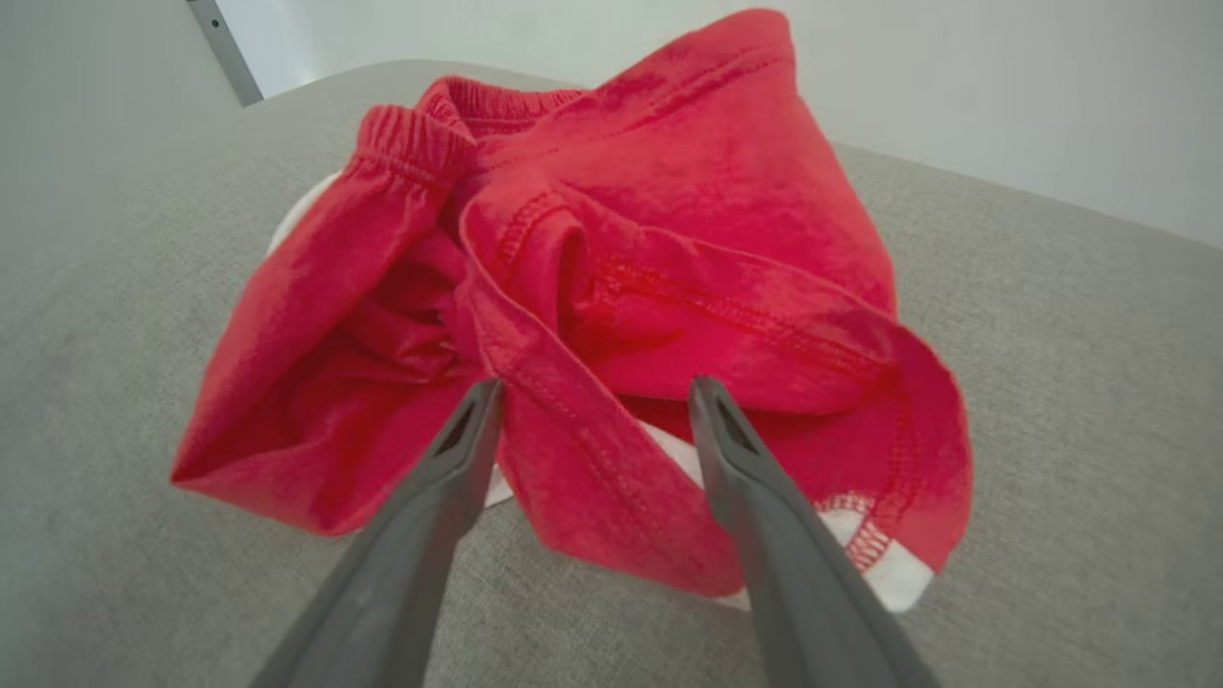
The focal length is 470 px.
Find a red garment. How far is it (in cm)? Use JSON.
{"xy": [605, 242], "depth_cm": 12.6}
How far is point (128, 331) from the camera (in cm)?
20.9
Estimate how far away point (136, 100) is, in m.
0.764
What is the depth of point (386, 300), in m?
0.145
